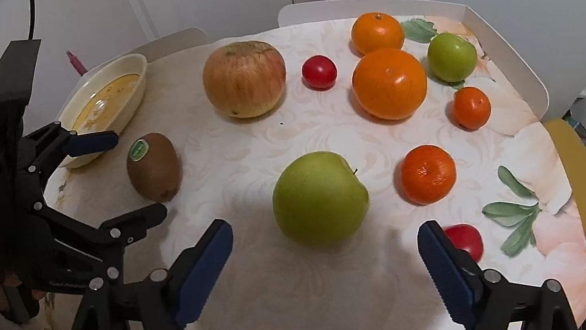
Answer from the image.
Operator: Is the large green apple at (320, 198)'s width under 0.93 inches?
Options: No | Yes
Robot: No
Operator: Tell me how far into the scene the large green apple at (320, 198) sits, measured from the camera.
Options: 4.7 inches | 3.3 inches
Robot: 4.7 inches
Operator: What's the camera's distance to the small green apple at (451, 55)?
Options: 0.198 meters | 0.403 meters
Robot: 0.198 meters
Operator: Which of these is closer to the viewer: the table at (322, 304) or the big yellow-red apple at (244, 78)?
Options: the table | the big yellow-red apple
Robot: the table
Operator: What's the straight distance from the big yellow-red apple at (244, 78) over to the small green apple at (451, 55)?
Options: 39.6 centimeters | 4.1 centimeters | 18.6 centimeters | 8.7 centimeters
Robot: 18.6 centimeters
